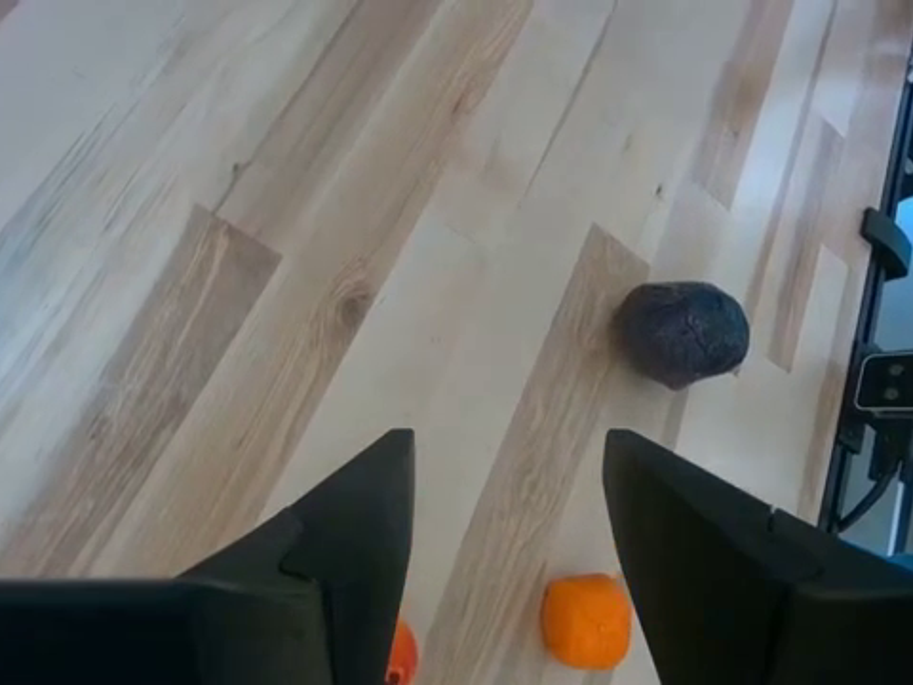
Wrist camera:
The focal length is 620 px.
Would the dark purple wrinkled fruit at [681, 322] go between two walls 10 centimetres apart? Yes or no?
Yes.
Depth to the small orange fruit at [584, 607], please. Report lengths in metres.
Roughly 0.274 metres.
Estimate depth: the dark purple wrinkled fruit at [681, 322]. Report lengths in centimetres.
Roughly 30.5 centimetres.
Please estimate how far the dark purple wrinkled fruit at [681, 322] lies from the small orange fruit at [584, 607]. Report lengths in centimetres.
Roughly 14.3 centimetres.
